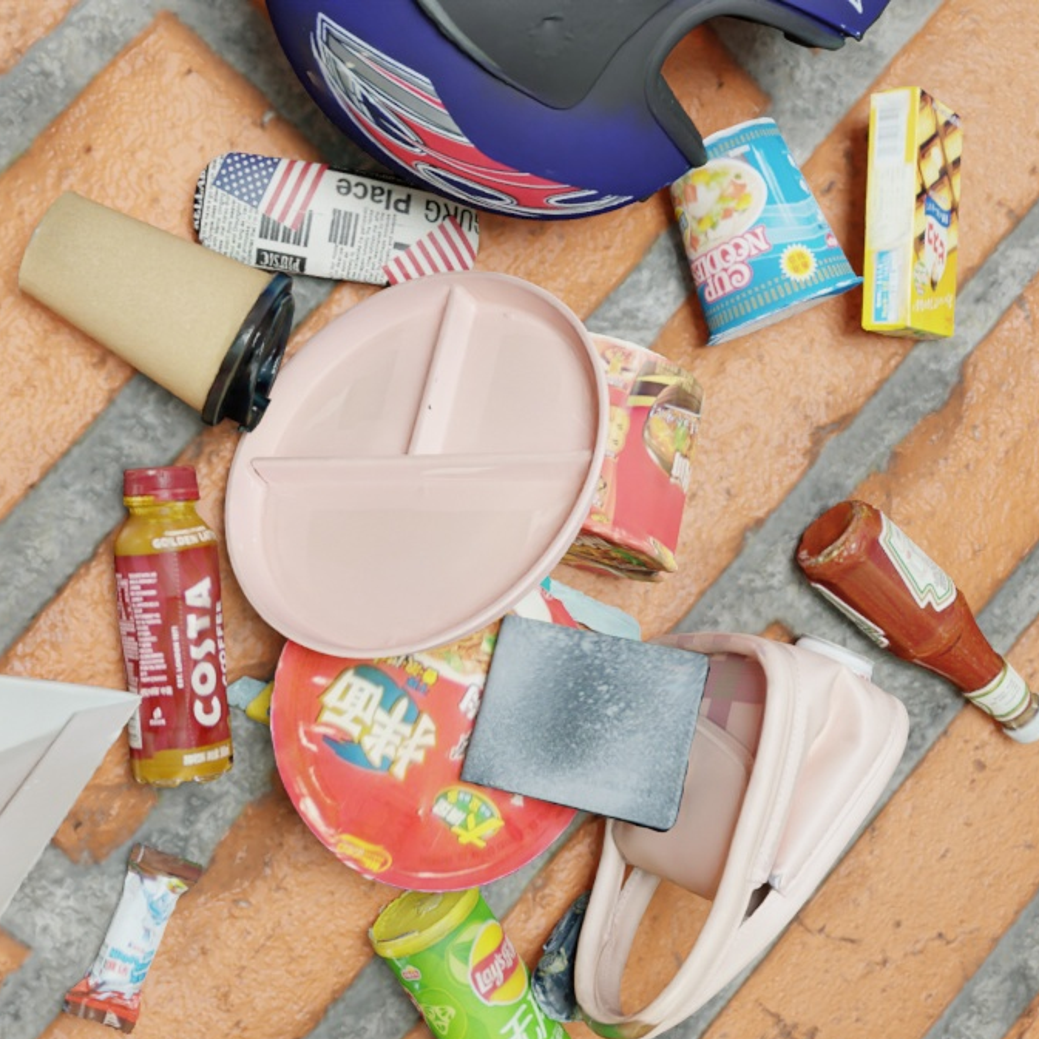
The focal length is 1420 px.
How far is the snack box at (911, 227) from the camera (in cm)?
86.1
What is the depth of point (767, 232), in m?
0.786
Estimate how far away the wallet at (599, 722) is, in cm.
76.8
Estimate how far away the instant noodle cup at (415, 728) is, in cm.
81.2
